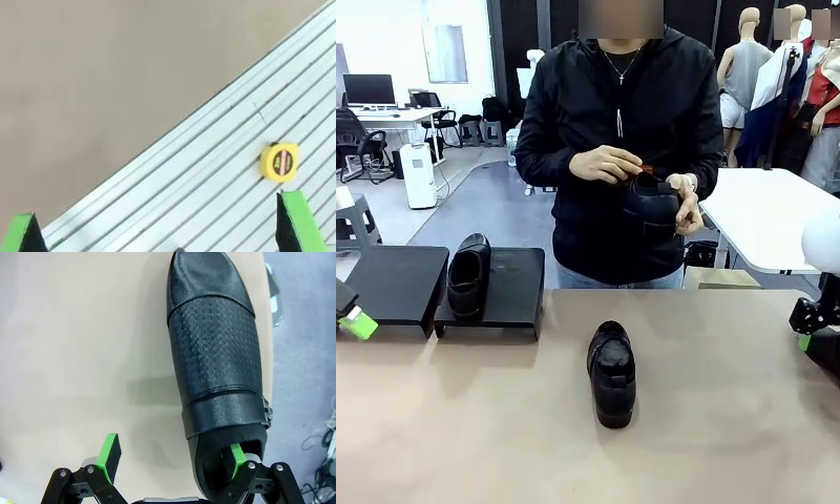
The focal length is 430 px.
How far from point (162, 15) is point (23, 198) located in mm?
226

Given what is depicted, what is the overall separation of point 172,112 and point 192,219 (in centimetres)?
23.0

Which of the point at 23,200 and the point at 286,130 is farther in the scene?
the point at 286,130

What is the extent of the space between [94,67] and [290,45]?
1.224ft

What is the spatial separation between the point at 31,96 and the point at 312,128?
1.552 feet

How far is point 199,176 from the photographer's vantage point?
609 millimetres

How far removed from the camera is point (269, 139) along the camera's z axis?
2.136ft

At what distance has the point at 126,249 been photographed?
57.4 cm

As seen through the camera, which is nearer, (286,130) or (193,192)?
(193,192)

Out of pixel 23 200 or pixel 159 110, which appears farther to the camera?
pixel 159 110

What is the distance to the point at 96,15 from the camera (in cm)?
40.1

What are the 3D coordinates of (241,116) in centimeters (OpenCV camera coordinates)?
(10.9, -1.3, 63.0)

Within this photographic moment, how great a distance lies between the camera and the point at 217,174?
620 mm

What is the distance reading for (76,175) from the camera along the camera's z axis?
40.2 cm

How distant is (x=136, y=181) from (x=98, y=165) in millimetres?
171

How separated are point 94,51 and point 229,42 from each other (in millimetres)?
150

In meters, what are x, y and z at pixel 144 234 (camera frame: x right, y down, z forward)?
(-0.031, 0.151, 0.583)

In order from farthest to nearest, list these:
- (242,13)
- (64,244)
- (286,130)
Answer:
1. (286,130)
2. (64,244)
3. (242,13)

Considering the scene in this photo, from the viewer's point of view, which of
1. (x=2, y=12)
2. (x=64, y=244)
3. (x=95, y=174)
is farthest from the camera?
(x=64, y=244)

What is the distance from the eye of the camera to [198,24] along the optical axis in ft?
1.45

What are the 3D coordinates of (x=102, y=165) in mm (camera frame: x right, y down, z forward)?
(-63, 38, 411)

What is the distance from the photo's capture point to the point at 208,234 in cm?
62.0

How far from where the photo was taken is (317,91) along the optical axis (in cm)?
68.2
